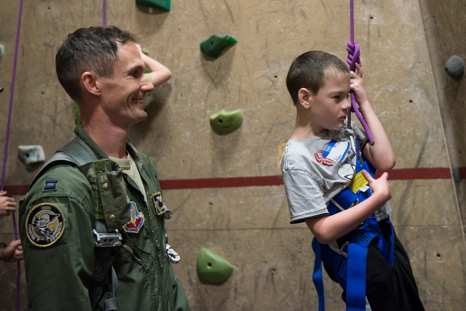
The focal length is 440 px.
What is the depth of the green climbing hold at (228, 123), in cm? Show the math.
Edges: (209, 121), (242, 121)
Real size ~ 20.2 cm
Size in pixels = 242 - 209 = 33 px
Distance from the camera = focal length * real size / size in pixels = 440 * 20.2 / 33 = 269.3 cm
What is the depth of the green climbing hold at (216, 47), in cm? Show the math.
Edges: (205, 54), (230, 35)
Real size ~ 19.4 cm
Size in pixels = sqrt((230 - 205)**2 + (54 - 35)**2) = 31 px
Distance from the camera = focal length * real size / size in pixels = 440 * 19.4 / 31 = 275.4 cm
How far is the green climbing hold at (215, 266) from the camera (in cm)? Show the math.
Edges: (196, 255), (230, 276)
Real size ~ 23.9 cm
Size in pixels = sqrt((230 - 196)**2 + (276 - 255)**2) = 40 px
Distance from the camera = focal length * real size / size in pixels = 440 * 23.9 / 40 = 262.9 cm
